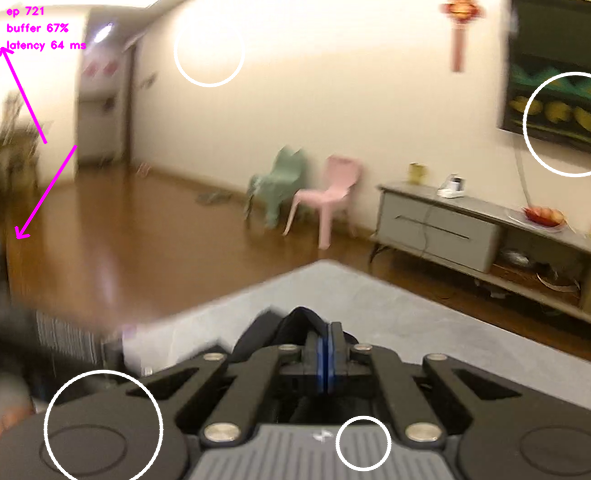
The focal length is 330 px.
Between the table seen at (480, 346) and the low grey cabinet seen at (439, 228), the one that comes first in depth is the table.
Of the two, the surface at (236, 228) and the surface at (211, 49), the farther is the surface at (211, 49).
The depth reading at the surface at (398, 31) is 1.8 meters.
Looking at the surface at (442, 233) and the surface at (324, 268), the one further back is the surface at (442, 233).
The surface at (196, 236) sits 2.1 meters from the camera.
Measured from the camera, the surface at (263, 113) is 2.7 meters away.
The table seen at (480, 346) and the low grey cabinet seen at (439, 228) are 1.2 meters apart.
